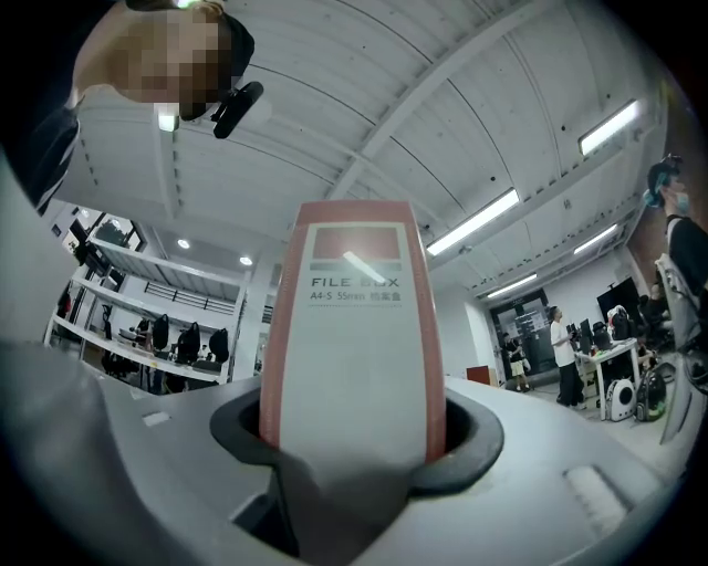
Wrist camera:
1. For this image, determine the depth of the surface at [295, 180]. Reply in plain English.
In this image, the depth of the surface at [295, 180] is roughly 1.57 meters.
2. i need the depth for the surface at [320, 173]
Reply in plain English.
The surface at [320, 173] has a depth from the camera of 1.51 meters.
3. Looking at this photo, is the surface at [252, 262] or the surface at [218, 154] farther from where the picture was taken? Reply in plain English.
As for the surface at [252, 262] and the surface at [218, 154], the farther away is the surface at [252, 262].
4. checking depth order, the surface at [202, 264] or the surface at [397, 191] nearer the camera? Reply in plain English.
Of the surface at [202, 264] and the surface at [397, 191], the lower depth value goes to the surface at [397, 191].
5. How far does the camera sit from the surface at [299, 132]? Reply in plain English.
The camera sees the surface at [299, 132] at a depth of 1.14 meters.
